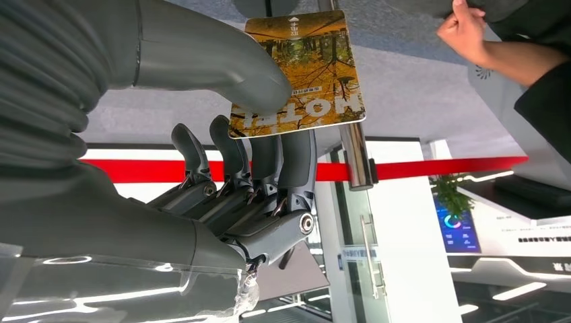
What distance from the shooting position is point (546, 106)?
20.91 inches

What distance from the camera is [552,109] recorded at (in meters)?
0.522

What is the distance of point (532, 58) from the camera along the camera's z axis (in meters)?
0.537

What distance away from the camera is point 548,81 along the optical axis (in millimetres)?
530
